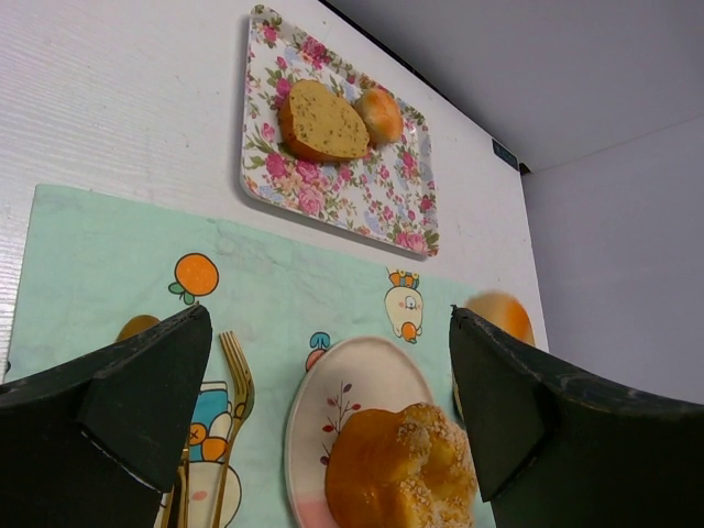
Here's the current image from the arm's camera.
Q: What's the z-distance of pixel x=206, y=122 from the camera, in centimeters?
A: 36.8 cm
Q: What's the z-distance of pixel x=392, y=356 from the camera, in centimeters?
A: 46.2 cm
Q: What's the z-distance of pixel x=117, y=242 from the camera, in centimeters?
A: 29.4 cm
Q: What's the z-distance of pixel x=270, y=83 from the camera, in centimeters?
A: 42.8 cm
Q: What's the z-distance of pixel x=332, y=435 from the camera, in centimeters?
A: 38.3 cm
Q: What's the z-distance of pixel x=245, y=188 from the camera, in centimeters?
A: 37.0 cm
